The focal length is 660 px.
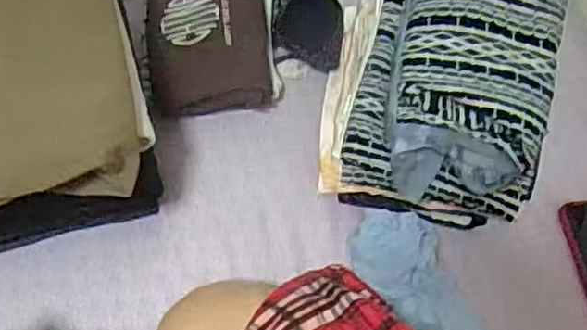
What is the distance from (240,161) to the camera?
0.719 m

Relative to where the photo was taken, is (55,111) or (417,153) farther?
(417,153)

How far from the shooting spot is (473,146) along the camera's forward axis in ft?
2.043

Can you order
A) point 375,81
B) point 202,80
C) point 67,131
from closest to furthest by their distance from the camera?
point 67,131 → point 375,81 → point 202,80

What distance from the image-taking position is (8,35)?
0.558 metres

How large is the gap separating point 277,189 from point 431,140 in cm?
17.7

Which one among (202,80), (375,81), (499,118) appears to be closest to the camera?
(499,118)

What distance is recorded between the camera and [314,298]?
1.816 ft

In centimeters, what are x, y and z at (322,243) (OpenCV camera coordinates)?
(3.0, 8.1, 68.2)

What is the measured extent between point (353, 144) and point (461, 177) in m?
0.107

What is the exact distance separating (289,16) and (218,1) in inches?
3.38

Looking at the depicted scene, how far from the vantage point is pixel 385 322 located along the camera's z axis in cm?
53.5

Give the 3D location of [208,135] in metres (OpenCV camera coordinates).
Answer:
(-0.092, -0.032, 0.720)

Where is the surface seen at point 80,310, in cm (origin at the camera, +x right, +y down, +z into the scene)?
(-20.8, 14.1, 63.3)

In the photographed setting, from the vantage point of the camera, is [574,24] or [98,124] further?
[574,24]

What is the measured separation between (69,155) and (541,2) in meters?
0.441

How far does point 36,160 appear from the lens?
1.700ft

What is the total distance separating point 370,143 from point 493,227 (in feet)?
0.568

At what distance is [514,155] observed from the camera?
61.8 cm

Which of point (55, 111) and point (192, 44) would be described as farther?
point (192, 44)

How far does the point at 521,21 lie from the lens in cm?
61.8

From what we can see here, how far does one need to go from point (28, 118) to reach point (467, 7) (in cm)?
39.4

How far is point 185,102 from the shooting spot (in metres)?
0.730
